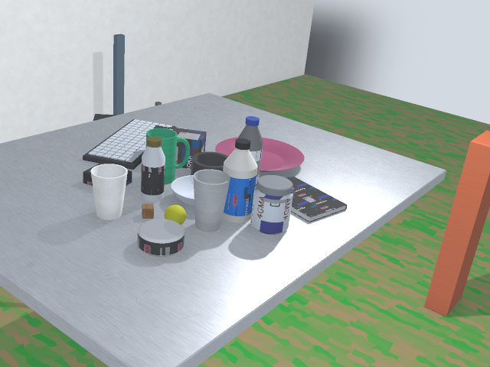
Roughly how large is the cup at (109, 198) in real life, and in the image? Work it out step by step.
True span ~ 11.1 cm
Endpoints: (109, 164), (109, 219)
Span in pixels = 219 - 164 = 55 px
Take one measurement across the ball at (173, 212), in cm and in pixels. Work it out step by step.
True span ~ 4.0 cm
Endpoints: (166, 210), (185, 217)
Span in pixels = sqrt((185 - 166)**2 + (217 - 210)**2) = 20 px
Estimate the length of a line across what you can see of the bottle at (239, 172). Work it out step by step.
True span ~ 17.1 cm
Endpoints: (239, 222), (240, 138)
Span in pixels = sqrt((240 - 239)**2 + (222 - 138)**2) = 84 px
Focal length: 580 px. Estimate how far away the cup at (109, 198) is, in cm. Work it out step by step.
Distance from the camera = focal length * true span / span in pixels = 580 * 11.1 / 55 = 117.1 cm
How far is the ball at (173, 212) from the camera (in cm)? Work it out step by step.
Distance from the camera = focal length * true span / span in pixels = 580 * 4.0 / 20 = 116.0 cm
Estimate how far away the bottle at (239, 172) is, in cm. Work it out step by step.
Distance from the camera = focal length * true span / span in pixels = 580 * 17.1 / 84 = 118.1 cm
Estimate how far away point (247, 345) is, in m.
2.208
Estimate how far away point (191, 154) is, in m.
1.382
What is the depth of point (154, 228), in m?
1.054
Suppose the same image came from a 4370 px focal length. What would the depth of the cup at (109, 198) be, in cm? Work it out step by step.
Distance from the camera = focal length * true span / span in pixels = 4370 * 11.1 / 55 = 881.9 cm
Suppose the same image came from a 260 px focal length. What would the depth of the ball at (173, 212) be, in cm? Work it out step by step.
Distance from the camera = focal length * true span / span in pixels = 260 * 4.0 / 20 = 52.0 cm
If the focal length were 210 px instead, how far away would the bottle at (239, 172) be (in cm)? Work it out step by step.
Distance from the camera = focal length * true span / span in pixels = 210 * 17.1 / 84 = 42.8 cm
